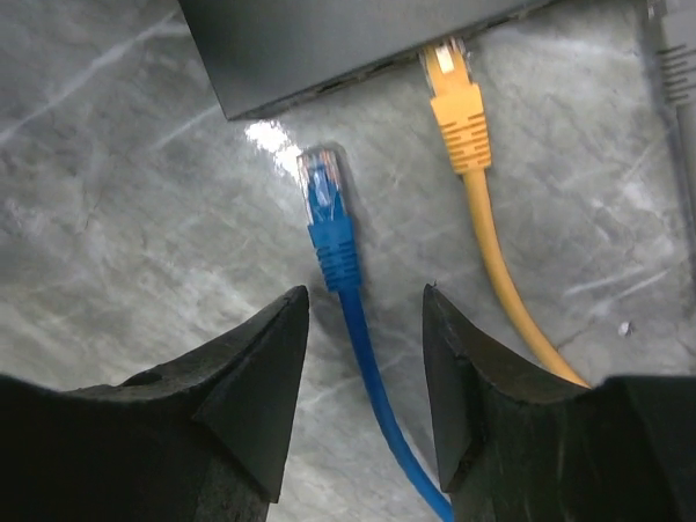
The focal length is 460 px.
Excluding the object nearer the right edge of the view, which one remains, the grey plug at pixel (689,42) or the yellow plug at pixel (454,105)? the yellow plug
Moving the yellow plug at pixel (454,105) away from the photo's centre by pulling: which side is the puller on, right or left? right
Where, right or left, would the grey plug at pixel (689,42) be in a top-bottom flipped copy of the picture? right
If the photo were flipped upside down, which of the yellow plug at pixel (454,105) or the blue plug at pixel (325,204) would end up nearer the bottom edge? the yellow plug
